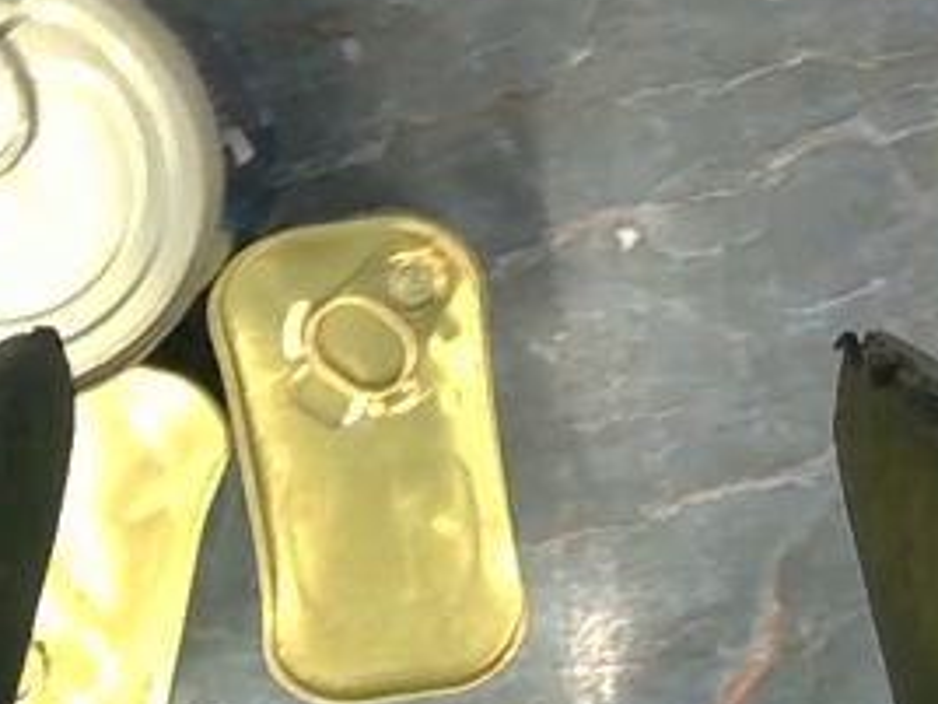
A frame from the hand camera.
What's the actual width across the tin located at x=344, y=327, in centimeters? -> 5.2 cm
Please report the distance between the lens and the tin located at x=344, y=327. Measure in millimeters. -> 278 mm
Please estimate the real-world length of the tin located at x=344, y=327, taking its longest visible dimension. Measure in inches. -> 3.9 in
